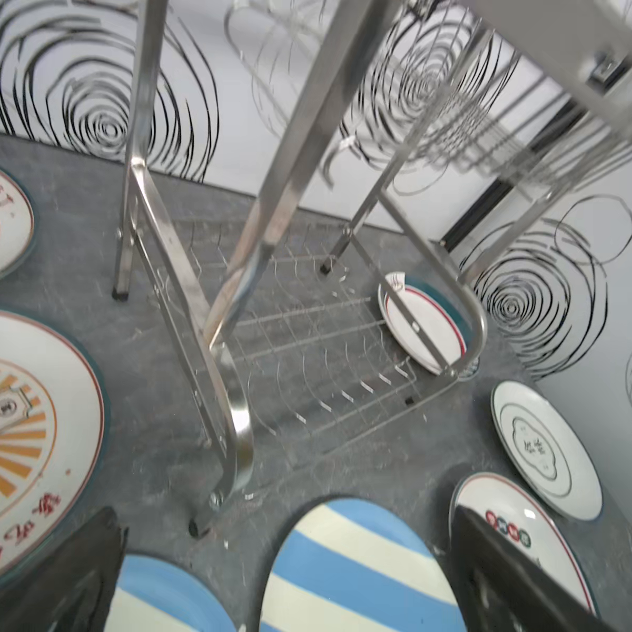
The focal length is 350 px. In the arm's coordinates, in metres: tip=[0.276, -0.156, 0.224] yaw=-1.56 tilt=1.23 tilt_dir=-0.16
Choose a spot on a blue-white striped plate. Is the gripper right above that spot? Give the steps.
Blue-white striped plate: at (355, 575)
Going straight down, the gripper lands at: (143, 608)
Offset right in the image: about 0.177 m
Offset up in the image: about 0.027 m
Image right, in the arm's axes = (cos(yaw), sin(yaw)) = (cos(-1.56), sin(-1.56)) = (0.011, -1.000)
Image up, in the arm's axes = (-sin(yaw), cos(yaw)) = (1.000, 0.011)
Move = offset right * image right + offset up * image up = 0.177 * (0.011, -1.000) + 0.027 * (1.000, 0.011) = (0.029, -0.177) m
New position = tip + move = (0.276, -0.156) + (0.029, -0.177) = (0.305, -0.333) m
Distance to move = sqrt(0.029^2 + (-0.177)^2) = 0.179 m
Lined up (within 0.02 m)? 0.179 >= 0.02, so no
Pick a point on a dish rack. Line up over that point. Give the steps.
Dish rack: at (256, 343)
Going straight down, the gripper lands at: (143, 608)
Offset right in the image: about 0.071 m
Offset up in the image: about 0.236 m
Image right, in the arm's axes = (cos(yaw), sin(yaw)) = (cos(-1.56), sin(-1.56)) = (0.011, -1.000)
Image up, in the arm's axes = (-sin(yaw), cos(yaw)) = (1.000, 0.011)
Move = offset right * image right + offset up * image up = 0.071 * (0.011, -1.000) + 0.236 * (1.000, 0.011) = (0.237, -0.068) m
New position = tip + move = (0.276, -0.156) + (0.237, -0.068) = (0.513, -0.224) m
Distance to move = sqrt(0.237^2 + (-0.068)^2) = 0.247 m
Already lined up (within 0.02 m)? 0.247 >= 0.02, so no
